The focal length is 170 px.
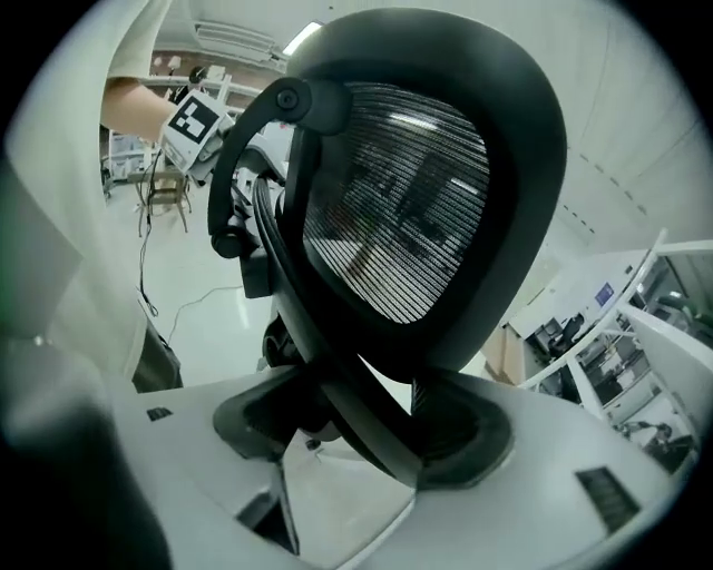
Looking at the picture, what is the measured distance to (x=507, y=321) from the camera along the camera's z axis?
9.296 ft

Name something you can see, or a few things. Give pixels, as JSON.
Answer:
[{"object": "strut", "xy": [335, 366]}]
